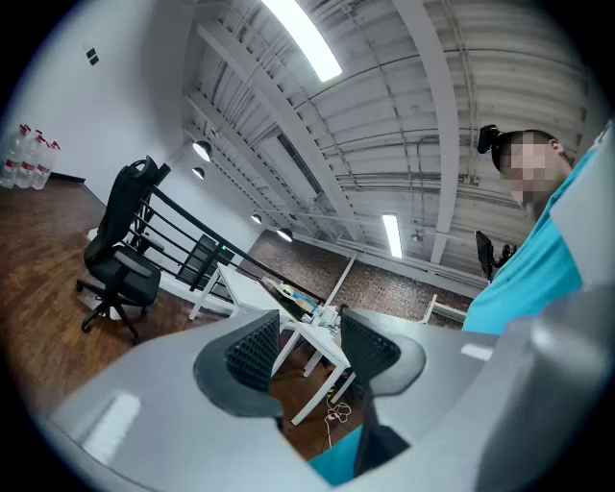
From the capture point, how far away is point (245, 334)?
61mm

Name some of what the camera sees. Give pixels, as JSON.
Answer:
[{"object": "chair", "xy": [120, 253]}]

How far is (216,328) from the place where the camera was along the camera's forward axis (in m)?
0.060

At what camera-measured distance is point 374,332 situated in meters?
0.059

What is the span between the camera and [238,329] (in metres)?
0.064

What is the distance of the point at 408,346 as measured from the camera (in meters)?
0.045

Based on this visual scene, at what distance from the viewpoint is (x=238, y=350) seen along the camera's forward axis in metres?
0.055

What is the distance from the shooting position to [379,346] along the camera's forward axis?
0.056 metres

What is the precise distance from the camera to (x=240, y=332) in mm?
62
